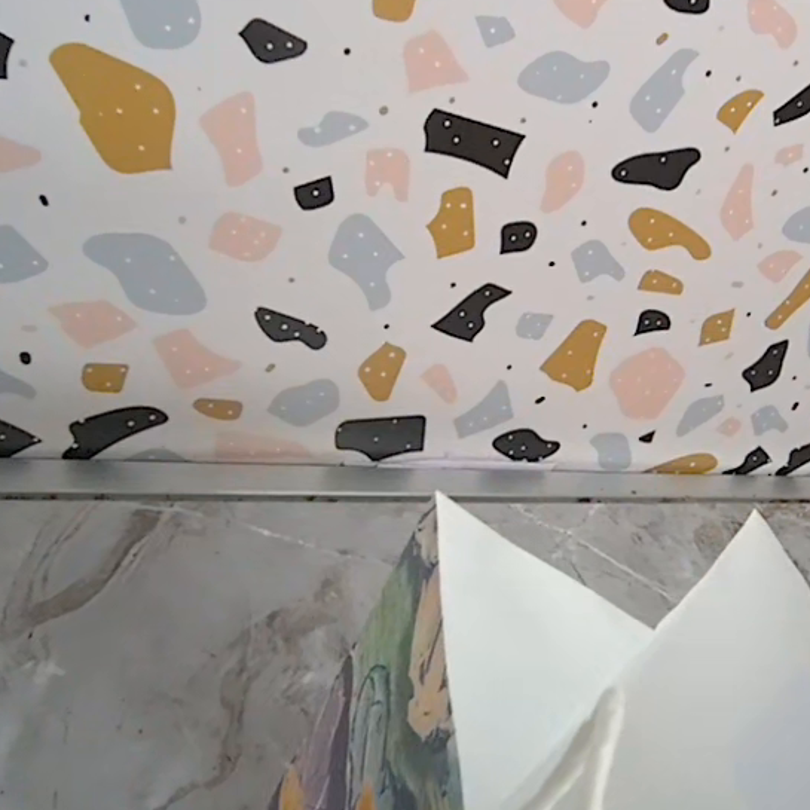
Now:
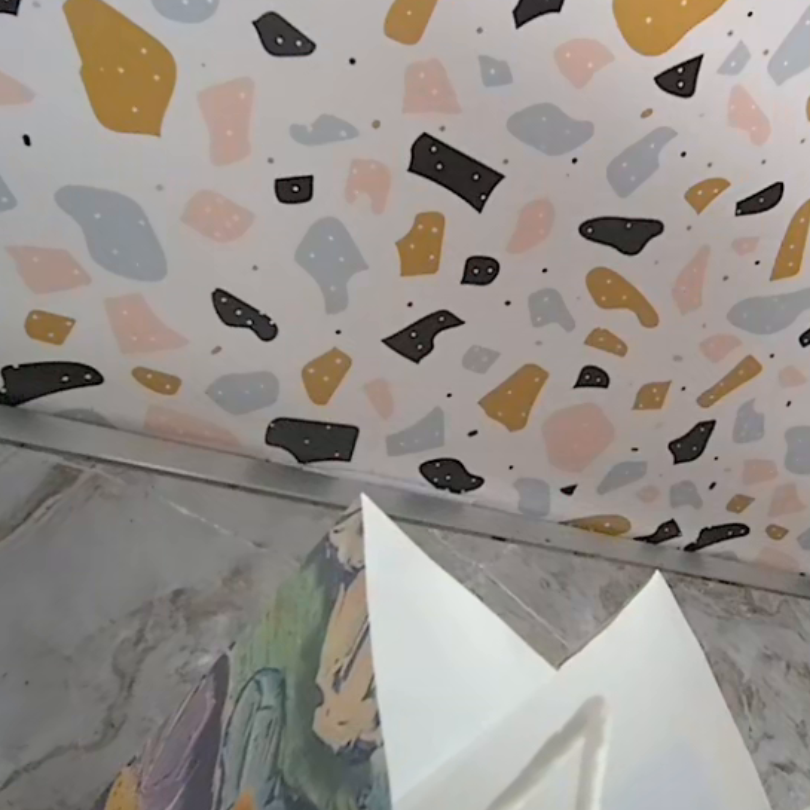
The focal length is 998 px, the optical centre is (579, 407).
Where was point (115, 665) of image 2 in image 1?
[225, 697]
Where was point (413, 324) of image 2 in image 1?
[460, 304]
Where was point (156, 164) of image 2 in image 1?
[174, 197]
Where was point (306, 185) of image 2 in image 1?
[326, 186]
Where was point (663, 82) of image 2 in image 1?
[674, 2]
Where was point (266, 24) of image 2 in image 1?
[253, 32]
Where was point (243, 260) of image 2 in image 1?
[278, 275]
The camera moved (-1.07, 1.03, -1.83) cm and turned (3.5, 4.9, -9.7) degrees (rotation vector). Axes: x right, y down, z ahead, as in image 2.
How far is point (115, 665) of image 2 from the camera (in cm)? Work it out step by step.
Same point in image 1: (225, 697)
Lens distortion: small, but non-square pixels can throw off triangulation
Estimated depth ≈ 44.4 cm
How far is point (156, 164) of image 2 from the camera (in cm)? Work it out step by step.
Same point in image 1: (174, 197)
Lens distortion: small, but non-square pixels can throw off triangulation
Estimated depth ≈ 43.6 cm
